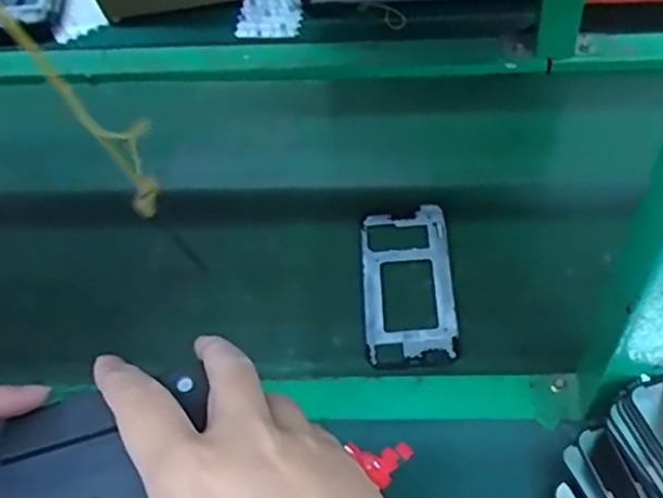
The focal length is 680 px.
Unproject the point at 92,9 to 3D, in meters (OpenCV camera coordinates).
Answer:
(-0.265, -0.267, 0.819)

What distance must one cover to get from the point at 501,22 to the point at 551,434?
46.0 cm

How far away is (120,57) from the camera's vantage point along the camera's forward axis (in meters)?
0.801

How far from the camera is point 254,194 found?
2.174 ft

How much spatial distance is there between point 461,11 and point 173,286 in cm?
42.8

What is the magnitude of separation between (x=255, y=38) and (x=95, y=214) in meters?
0.262

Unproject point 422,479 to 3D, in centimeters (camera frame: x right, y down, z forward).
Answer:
(6.5, 16.4, 47.1)

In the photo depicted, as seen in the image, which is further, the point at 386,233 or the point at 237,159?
the point at 237,159

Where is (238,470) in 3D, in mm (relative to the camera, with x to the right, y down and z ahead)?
(-30, 73, 224)

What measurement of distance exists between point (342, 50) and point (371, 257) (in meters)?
0.272

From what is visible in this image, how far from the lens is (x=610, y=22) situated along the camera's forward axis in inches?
27.73

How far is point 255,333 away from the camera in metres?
0.571

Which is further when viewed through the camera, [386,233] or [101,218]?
[101,218]

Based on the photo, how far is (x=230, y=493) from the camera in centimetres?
21.8

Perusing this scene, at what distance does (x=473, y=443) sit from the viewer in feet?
1.585

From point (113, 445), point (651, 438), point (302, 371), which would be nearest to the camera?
point (113, 445)

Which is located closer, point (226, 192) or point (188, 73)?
point (226, 192)

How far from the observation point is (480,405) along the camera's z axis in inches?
19.55

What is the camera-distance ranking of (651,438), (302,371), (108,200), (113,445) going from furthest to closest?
(108,200) > (302,371) > (651,438) > (113,445)

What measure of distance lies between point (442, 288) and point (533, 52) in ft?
0.976

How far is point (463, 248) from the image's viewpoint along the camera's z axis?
0.598 meters

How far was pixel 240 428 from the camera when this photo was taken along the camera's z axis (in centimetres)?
24.0
